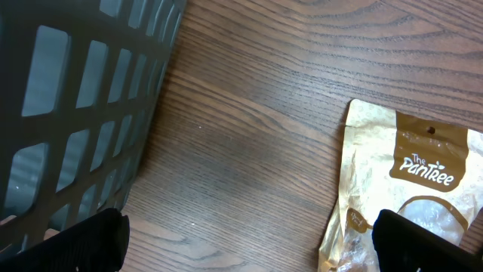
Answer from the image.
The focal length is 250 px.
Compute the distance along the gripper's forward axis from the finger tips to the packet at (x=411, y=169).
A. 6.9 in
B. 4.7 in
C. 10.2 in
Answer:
B
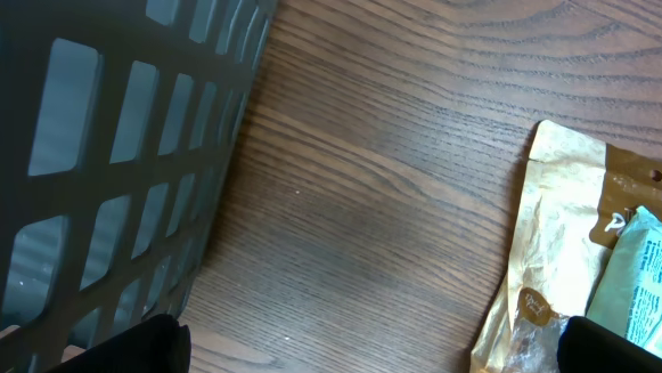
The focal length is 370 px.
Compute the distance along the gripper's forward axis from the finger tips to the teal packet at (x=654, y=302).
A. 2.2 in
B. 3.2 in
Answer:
B
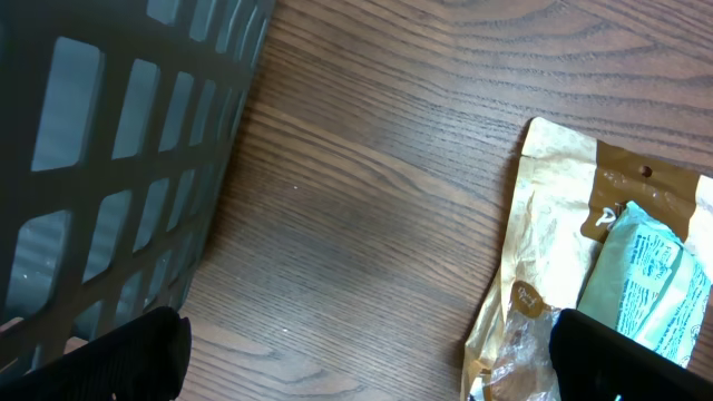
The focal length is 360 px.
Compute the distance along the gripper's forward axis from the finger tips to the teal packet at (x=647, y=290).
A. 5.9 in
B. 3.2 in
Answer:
B
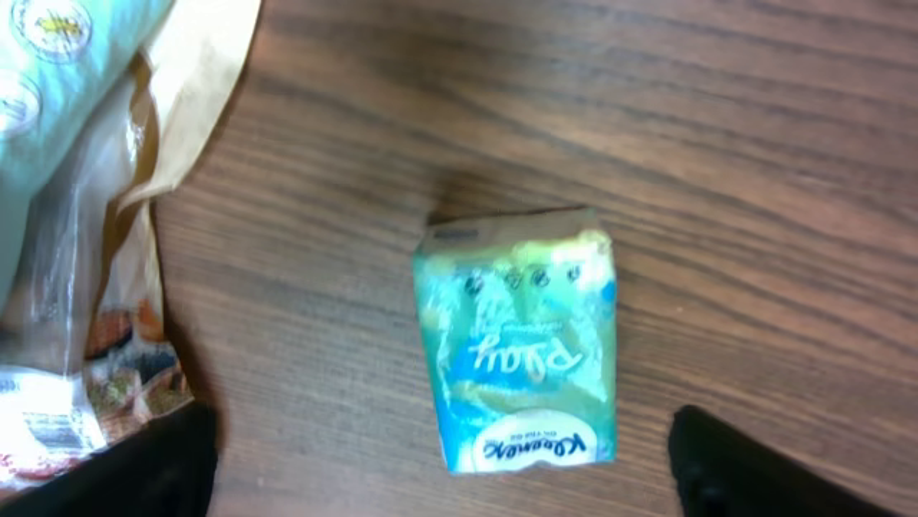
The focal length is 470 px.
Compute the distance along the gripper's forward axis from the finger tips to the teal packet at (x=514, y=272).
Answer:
0.9 in
